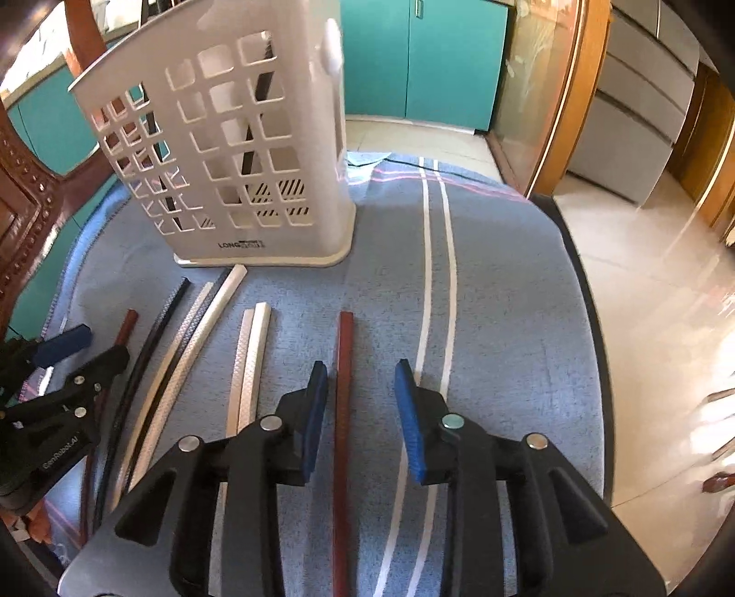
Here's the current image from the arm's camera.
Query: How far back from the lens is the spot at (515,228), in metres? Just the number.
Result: 0.166
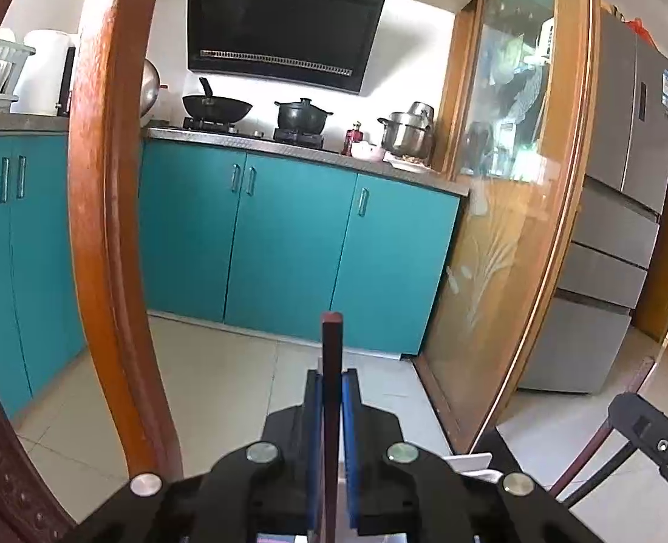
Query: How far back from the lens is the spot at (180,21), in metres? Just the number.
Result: 1.545
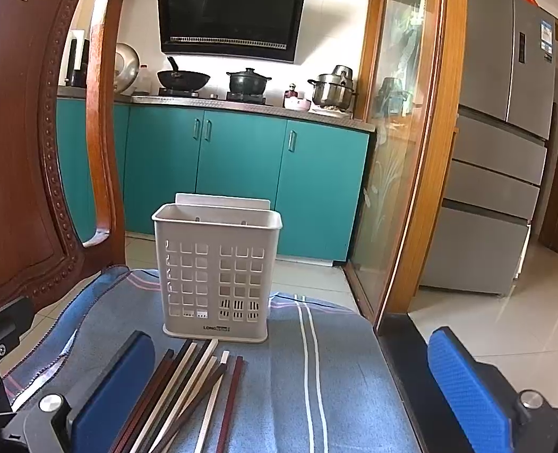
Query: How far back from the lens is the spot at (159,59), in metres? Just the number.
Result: 1.903
